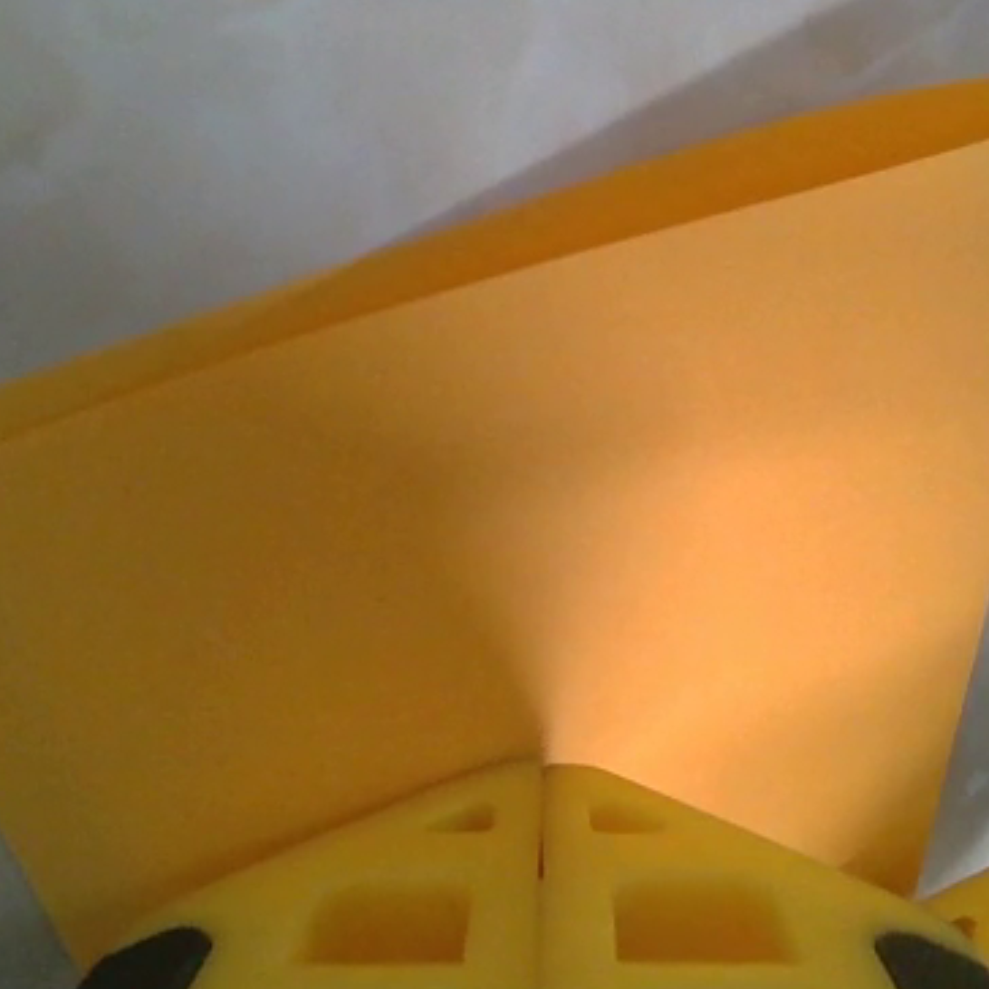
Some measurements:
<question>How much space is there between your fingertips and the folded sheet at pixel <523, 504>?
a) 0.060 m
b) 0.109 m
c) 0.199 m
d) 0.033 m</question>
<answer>d</answer>
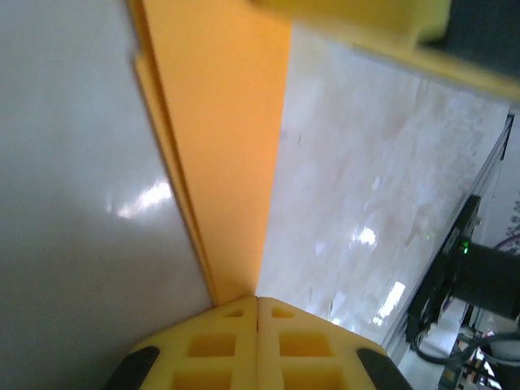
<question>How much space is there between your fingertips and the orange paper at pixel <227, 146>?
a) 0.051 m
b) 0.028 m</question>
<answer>a</answer>
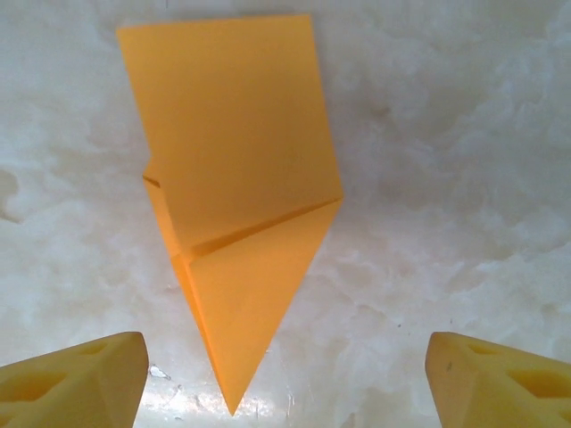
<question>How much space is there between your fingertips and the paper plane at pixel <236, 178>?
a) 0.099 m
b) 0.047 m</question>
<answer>a</answer>
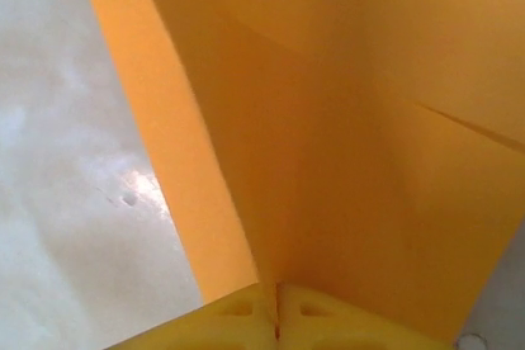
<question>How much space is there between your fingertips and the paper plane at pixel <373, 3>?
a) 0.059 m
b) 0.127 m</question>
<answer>a</answer>
